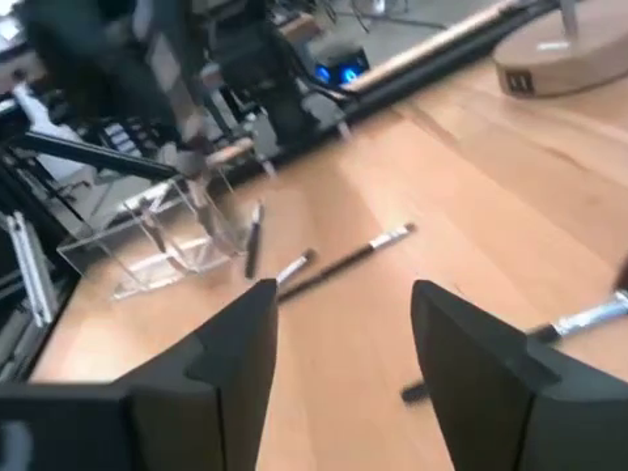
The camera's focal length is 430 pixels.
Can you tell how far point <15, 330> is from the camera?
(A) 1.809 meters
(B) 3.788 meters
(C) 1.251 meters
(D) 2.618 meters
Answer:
D
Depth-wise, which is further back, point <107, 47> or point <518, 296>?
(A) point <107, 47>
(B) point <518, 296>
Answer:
B
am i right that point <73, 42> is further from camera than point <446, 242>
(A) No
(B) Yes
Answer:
A
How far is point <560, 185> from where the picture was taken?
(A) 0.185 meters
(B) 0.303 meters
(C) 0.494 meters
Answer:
B
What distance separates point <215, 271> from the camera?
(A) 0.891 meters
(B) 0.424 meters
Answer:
B
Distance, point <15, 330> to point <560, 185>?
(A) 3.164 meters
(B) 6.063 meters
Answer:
A
